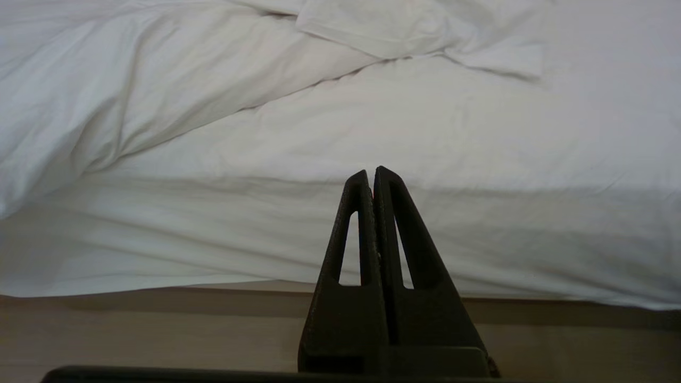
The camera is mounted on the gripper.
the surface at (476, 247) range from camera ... 48.2 cm
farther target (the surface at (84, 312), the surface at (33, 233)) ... the surface at (84, 312)
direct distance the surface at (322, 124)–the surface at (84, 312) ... 81.4 cm
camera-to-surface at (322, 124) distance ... 45.1 cm
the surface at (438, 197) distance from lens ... 43.9 cm
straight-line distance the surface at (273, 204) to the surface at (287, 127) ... 10.0 cm
